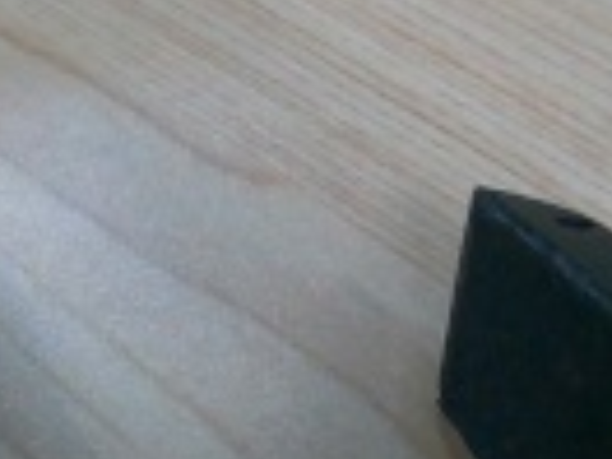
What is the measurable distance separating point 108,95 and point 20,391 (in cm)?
4.0

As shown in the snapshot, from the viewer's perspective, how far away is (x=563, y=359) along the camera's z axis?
82 millimetres

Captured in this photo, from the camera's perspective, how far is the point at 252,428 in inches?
4.17

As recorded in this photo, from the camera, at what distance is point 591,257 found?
0.276 ft

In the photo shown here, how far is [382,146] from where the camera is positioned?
127 millimetres

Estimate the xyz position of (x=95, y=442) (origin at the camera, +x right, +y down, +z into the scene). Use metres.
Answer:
(-0.022, 0.022, 0.102)

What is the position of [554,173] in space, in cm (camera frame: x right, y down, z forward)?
(2.8, -0.7, 12.9)

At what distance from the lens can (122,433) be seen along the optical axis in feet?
0.336

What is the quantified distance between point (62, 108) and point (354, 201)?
3.7 cm

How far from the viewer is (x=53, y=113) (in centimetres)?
12.0

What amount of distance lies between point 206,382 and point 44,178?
31 millimetres

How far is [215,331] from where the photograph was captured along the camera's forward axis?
0.110 meters

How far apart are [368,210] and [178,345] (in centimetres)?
2.8

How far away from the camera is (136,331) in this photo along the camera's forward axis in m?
0.108

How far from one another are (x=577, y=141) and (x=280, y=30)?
0.038 m

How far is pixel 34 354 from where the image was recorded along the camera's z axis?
0.105 m

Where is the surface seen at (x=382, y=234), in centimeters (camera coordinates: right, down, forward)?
(0.8, 0.1, 12.0)
